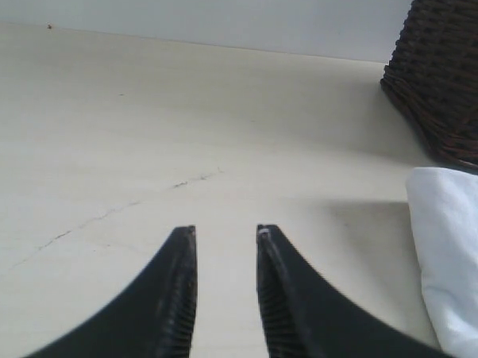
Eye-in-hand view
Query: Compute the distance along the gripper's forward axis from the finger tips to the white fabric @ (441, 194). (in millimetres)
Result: 193 millimetres from the fingertips.
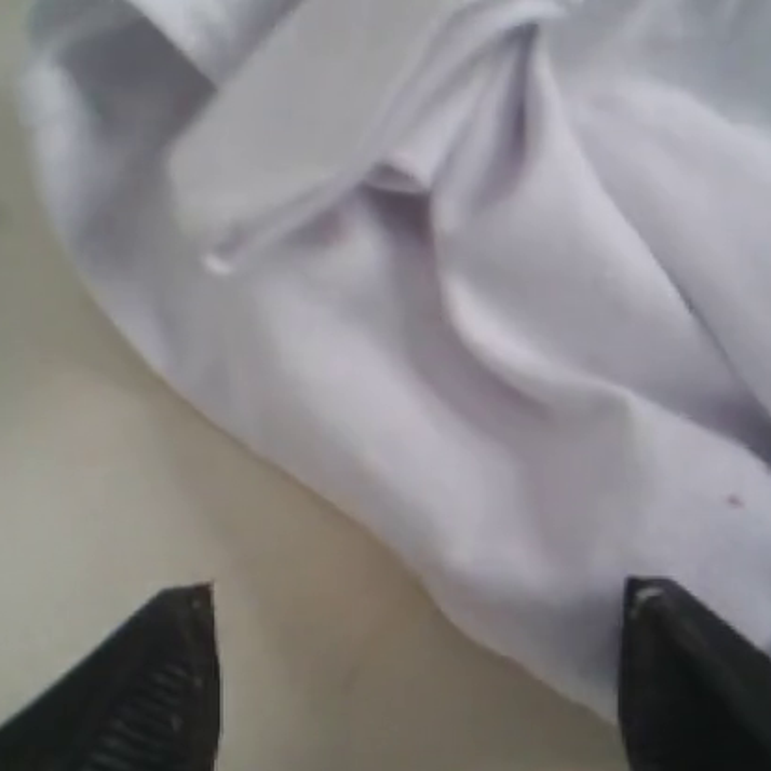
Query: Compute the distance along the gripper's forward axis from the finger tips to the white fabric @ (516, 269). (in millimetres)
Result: 36 millimetres from the fingertips.
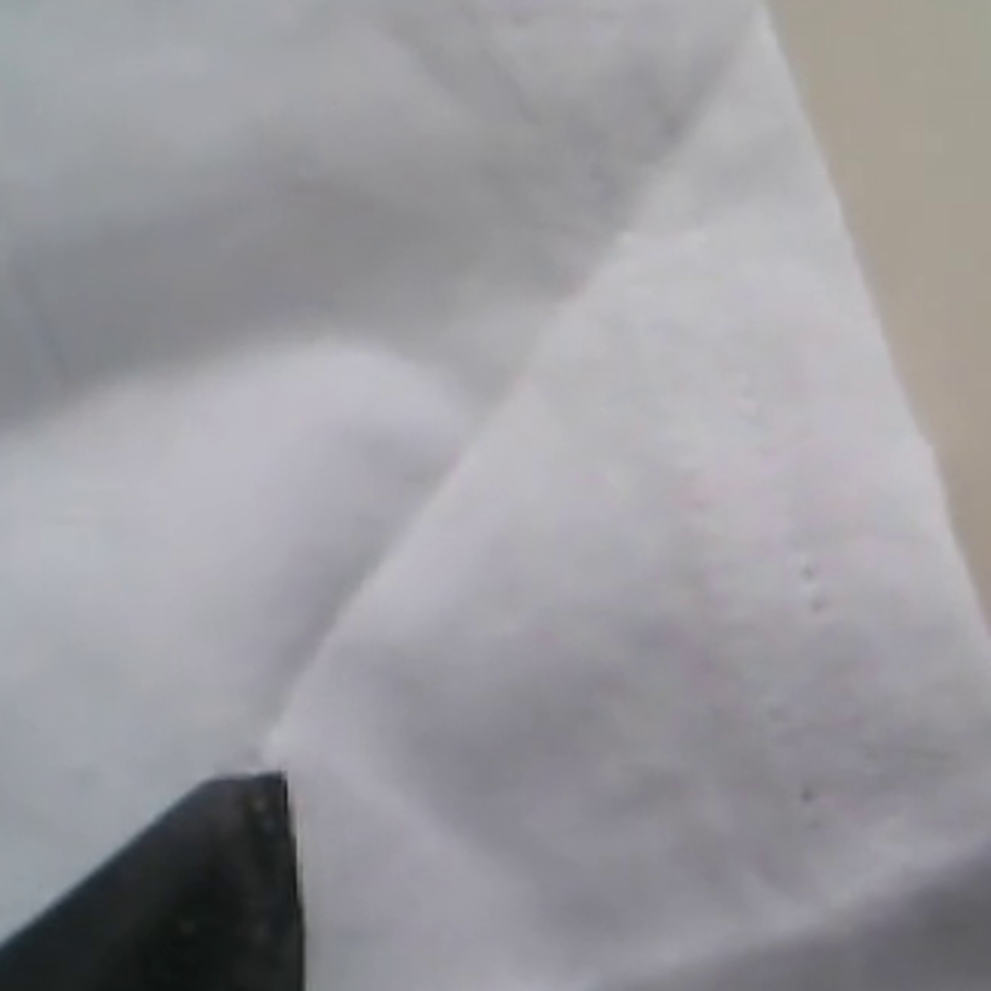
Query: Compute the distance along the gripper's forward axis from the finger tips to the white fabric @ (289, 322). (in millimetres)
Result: 25 millimetres from the fingertips.
